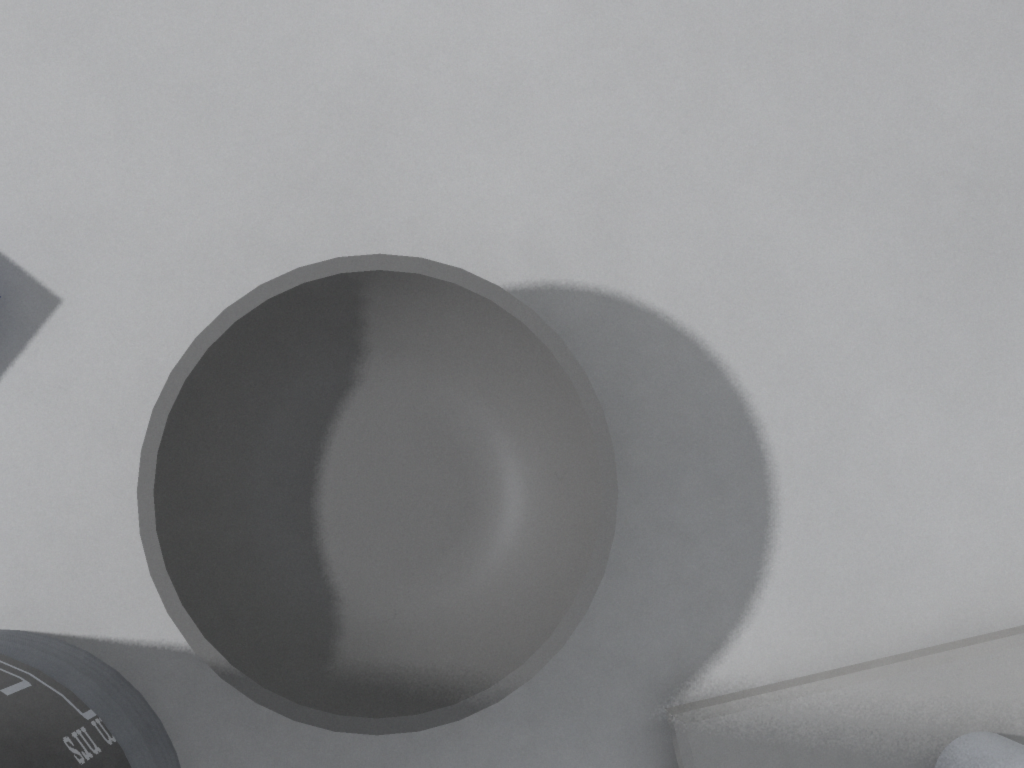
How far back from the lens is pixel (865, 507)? Around 35.4 cm.
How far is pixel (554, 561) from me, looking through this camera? Looks like 33.6 cm.
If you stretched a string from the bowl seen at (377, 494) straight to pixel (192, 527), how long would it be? Just about 3.7 cm.
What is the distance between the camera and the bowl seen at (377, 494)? 34.7 cm or so.
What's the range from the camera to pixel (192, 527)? I'd estimate 33.3 cm.
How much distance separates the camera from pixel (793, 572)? Maybe 35.2 cm.
